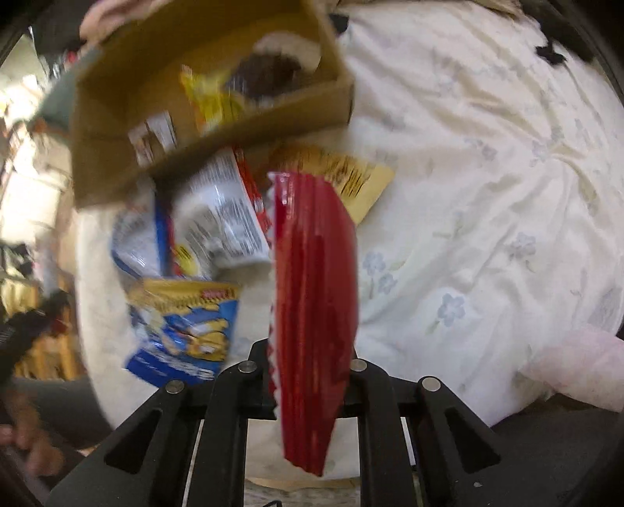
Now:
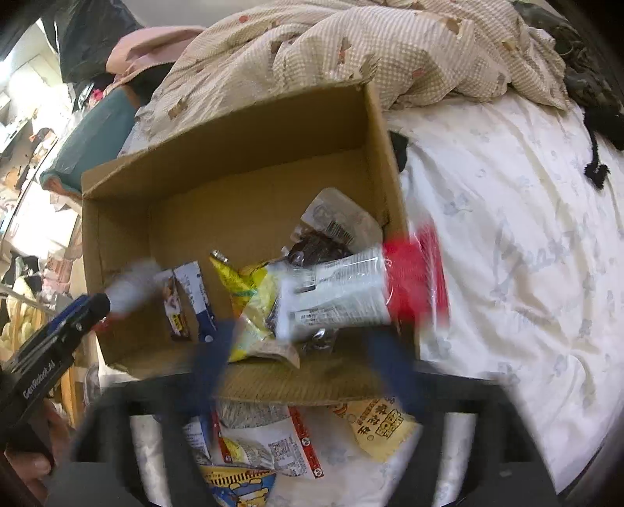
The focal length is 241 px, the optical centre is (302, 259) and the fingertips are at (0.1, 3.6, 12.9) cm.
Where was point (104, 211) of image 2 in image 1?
[93, 91]
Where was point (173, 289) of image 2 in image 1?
[145, 142]
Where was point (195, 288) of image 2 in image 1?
[165, 132]
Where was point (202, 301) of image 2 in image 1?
[170, 140]
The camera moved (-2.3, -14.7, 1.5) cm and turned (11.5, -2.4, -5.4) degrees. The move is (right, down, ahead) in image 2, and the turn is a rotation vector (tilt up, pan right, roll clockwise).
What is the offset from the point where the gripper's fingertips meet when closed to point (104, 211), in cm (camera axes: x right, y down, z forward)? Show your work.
Same point in image 1: (93, 91)
Lens distortion: too large to triangulate
Estimated depth ≈ 19.3 cm
Right of the camera ≈ -21.6 cm
Down from the camera ≈ -5.3 cm
From the fingertips = (right, down, depth) − fingertips = (-21.6, -5.3, 19.3) − (0.1, 3.6, 12.9) = (-21.7, -8.9, 6.4) cm
Would closing now pinch that exact spot? no
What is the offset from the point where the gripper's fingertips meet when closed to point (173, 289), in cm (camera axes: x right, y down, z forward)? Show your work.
Same point in image 1: (145, 142)
Lens distortion: too large to triangulate
Estimated depth ≈ 24.4 cm
Right of the camera ≈ -14.6 cm
Down from the camera ≈ 3.4 cm
From the fingertips = (right, down, depth) − fingertips = (-14.6, 3.4, 24.4) − (0.1, 3.6, 12.9) = (-14.7, -0.2, 11.5) cm
Would closing now pinch that exact spot? no
